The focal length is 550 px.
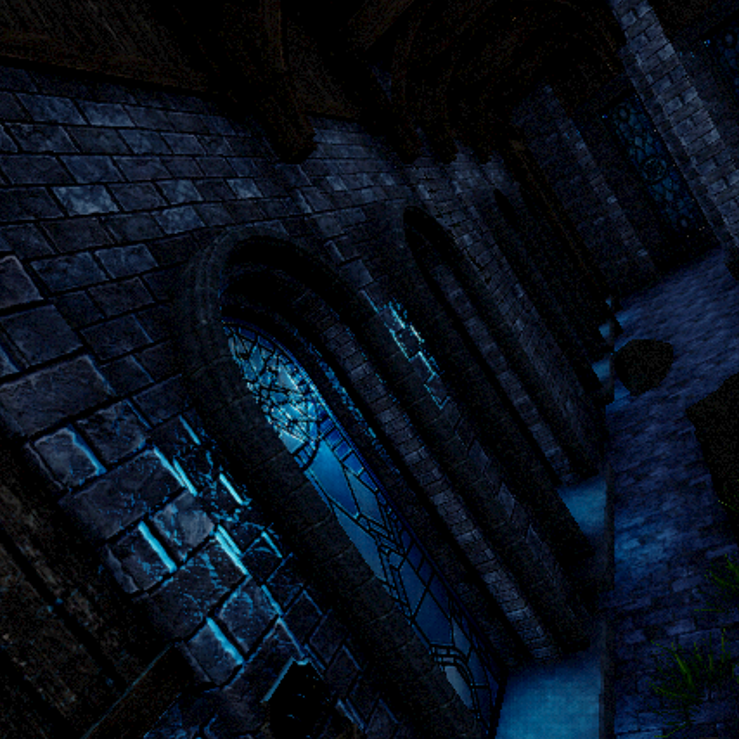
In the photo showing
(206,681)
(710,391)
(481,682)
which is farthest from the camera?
(710,391)

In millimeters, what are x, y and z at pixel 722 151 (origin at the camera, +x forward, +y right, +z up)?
(9835, 6169, 3771)

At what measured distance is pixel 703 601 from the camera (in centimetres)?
496

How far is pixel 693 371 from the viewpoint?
9.78 m

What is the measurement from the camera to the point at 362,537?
3.94 m

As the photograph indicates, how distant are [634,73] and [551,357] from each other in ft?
25.4

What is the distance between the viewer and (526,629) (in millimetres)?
4412

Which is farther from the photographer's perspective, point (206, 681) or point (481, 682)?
point (481, 682)

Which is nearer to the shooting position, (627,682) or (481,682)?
(481,682)

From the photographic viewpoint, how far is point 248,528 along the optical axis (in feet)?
8.83

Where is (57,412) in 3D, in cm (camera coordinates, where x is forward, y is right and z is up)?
(218, -122, -18)

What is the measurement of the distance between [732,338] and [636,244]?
860 centimetres

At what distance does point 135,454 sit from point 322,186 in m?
3.61

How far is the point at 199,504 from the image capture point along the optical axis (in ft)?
8.36

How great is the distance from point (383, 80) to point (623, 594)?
788 centimetres

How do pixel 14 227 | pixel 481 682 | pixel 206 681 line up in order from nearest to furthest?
pixel 206 681 < pixel 14 227 < pixel 481 682

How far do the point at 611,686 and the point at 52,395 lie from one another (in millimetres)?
4370

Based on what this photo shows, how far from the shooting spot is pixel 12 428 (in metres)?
2.11

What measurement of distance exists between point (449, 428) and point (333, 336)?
3.75ft

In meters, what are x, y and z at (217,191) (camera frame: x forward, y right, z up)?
(3.89, -1.04, 1.20)

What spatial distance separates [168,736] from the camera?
2.05 m

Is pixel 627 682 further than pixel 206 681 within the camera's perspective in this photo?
Yes

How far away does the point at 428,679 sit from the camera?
280 cm
